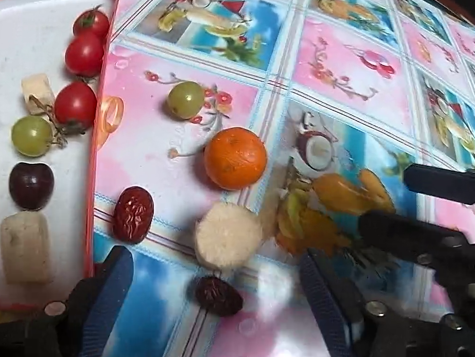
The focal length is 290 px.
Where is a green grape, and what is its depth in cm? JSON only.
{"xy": [185, 99], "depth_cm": 18.0}
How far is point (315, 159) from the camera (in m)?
0.192
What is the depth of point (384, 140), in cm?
21.0
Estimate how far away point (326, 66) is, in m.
0.240
